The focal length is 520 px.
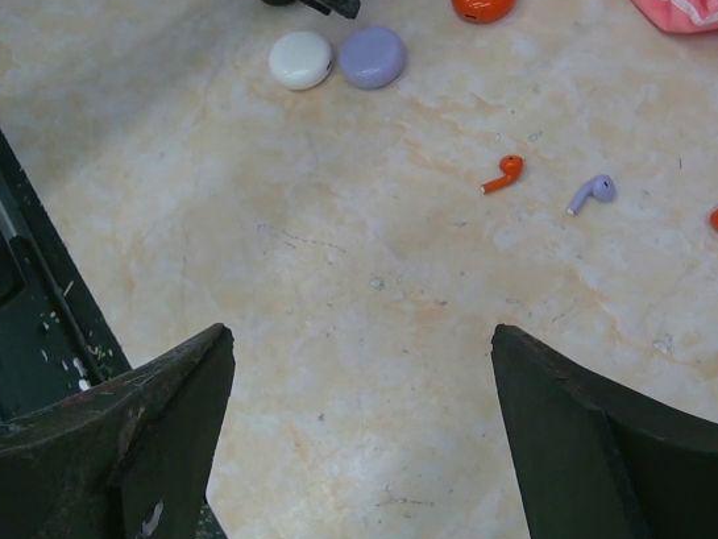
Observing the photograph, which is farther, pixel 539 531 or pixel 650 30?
pixel 650 30

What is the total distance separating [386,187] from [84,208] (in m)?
0.239

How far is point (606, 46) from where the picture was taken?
13.87 inches

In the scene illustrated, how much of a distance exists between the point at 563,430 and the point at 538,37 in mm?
350

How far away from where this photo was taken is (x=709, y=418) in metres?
0.268

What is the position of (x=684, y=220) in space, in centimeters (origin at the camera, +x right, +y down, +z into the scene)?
(19.8, -3.0, 30.3)

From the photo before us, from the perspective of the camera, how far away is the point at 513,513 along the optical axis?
0.276 meters

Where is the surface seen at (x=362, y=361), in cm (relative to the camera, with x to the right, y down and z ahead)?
(0.3, 5.7, 32.1)

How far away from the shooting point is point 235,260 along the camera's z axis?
364 mm

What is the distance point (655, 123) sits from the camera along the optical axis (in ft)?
1.073

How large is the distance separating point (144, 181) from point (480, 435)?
30.8 cm

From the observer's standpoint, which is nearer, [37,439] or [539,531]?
[37,439]

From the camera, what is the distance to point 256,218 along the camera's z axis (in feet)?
1.217

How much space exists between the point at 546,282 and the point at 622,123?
123 mm

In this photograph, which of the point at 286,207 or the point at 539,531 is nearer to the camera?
the point at 539,531

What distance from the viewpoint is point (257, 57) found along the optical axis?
419 millimetres

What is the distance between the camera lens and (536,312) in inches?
12.05

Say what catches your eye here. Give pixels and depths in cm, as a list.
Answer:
- lavender earbud [593,190]: 31.5 cm
